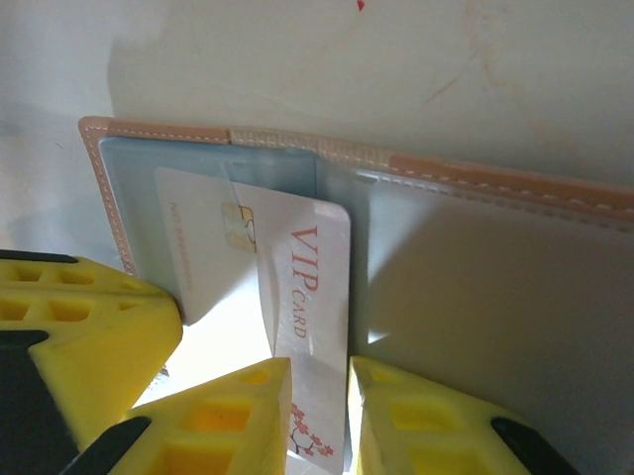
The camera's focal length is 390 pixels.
Operator: If the robot was trying to centre the card holder seen at <491, 281>, did its aim overshoot to the right?
Robot: no
Operator: Looking at a transparency of this image from the side where it reads correctly, is the card holder seen at <491, 281> to the right or left?
Robot: right
